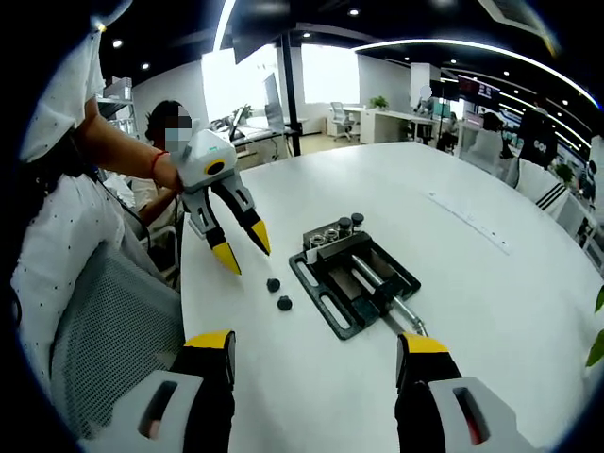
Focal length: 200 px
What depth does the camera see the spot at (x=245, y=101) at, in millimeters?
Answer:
3282 millimeters from the camera.
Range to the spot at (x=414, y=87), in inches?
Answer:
Roughly 141.7 inches from the viewpoint.
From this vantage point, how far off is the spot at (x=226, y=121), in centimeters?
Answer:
Approximately 256.7 centimeters.
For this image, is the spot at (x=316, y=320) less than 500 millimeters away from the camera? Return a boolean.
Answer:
true
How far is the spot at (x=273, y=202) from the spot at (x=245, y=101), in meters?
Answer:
Approximately 4.161 meters.
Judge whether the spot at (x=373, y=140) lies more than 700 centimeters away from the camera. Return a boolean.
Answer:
false
